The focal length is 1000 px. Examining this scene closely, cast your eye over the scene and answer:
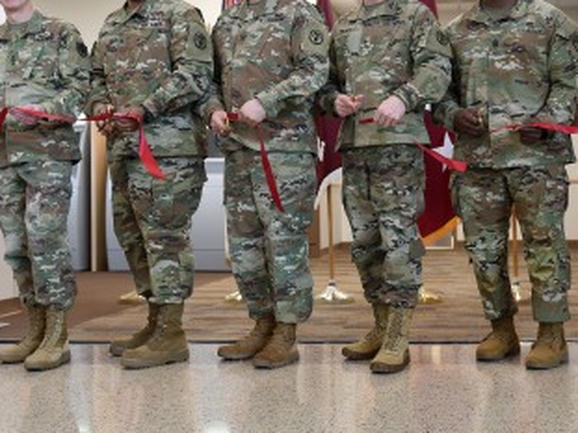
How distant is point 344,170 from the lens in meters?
3.92

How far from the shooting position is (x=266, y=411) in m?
3.10

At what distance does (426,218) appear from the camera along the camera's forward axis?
5.90m

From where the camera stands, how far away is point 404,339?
3810mm

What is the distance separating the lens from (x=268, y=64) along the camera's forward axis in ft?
12.5

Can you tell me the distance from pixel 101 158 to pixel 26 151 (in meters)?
6.99

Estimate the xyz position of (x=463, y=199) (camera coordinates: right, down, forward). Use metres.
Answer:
(0.67, -0.06, 3.80)

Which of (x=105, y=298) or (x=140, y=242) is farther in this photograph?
(x=105, y=298)

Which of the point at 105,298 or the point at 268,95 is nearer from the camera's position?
the point at 268,95

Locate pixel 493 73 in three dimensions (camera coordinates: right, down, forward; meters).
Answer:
(0.77, -0.54, 3.71)

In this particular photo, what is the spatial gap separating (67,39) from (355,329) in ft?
6.81

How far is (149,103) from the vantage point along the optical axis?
149 inches

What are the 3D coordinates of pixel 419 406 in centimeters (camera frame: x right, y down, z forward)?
(41, 59, 313)

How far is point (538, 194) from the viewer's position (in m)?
3.66

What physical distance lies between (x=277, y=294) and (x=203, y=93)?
83 centimetres

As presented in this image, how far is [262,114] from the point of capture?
363 centimetres

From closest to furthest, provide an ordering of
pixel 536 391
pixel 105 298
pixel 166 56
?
pixel 536 391 → pixel 166 56 → pixel 105 298

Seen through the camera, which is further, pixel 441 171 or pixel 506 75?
pixel 441 171

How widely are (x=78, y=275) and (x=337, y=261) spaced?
301cm

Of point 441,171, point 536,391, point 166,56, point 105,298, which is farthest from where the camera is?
point 105,298

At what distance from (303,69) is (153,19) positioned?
0.67 metres

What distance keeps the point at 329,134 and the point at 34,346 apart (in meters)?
2.20

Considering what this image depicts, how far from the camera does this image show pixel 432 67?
361cm
